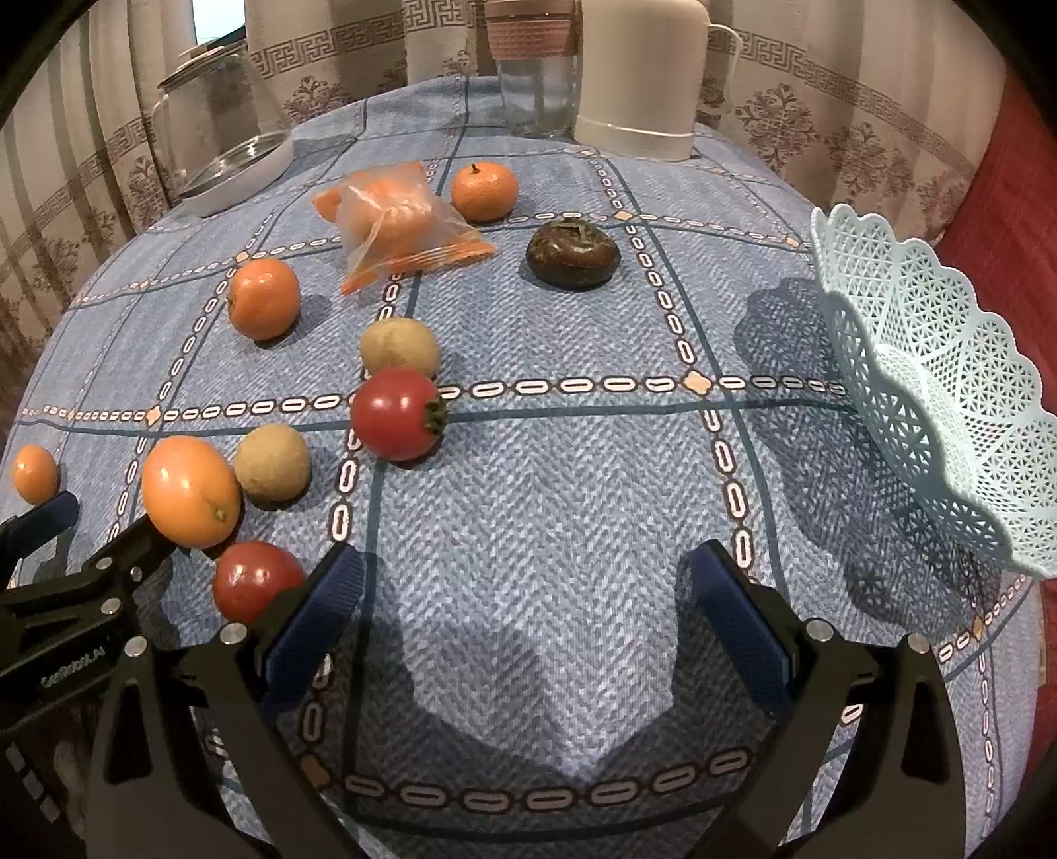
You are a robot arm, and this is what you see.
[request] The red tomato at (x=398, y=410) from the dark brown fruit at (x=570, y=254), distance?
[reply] approx 0.105 m
